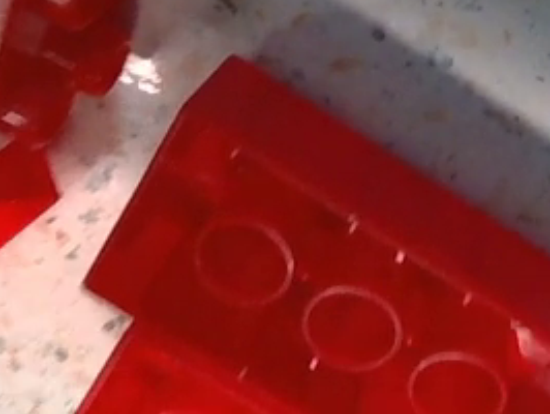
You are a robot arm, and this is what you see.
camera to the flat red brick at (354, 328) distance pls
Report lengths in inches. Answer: It's about 4.1in away.
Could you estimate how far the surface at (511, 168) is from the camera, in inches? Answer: Around 4.3in.
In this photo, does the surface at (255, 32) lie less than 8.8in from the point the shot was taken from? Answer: yep
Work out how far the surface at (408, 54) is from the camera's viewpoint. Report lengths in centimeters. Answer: Around 10.5cm.
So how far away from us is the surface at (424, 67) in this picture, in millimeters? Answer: Around 106mm.
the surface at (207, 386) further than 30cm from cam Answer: nope
